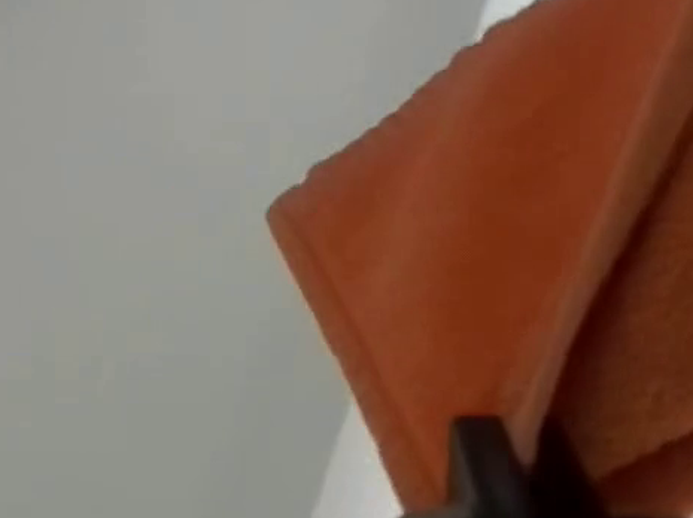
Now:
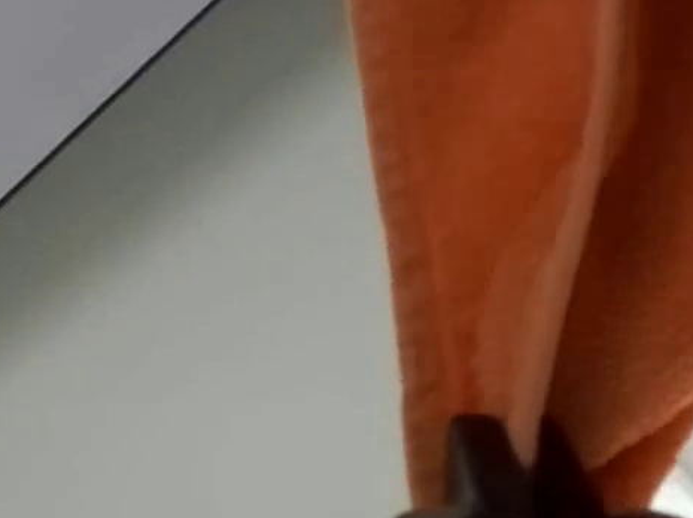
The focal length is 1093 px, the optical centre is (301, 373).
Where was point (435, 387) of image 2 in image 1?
moved
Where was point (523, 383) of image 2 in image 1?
moved
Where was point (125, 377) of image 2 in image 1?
out of view
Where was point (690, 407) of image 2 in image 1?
moved
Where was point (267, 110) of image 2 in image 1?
out of view
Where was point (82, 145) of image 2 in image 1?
out of view
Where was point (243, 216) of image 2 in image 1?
out of view
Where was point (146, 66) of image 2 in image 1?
out of view
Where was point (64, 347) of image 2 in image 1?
out of view
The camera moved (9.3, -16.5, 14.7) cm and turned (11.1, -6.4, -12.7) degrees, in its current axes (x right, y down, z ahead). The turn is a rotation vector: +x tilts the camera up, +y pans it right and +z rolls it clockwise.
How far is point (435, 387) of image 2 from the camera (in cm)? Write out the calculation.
Match in image 1: it moved, so can't triangulate
Depth by eye ~ 15.9 cm
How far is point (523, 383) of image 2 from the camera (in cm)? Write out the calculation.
Match in image 1: it moved, so can't triangulate
Depth by eye ~ 15.3 cm
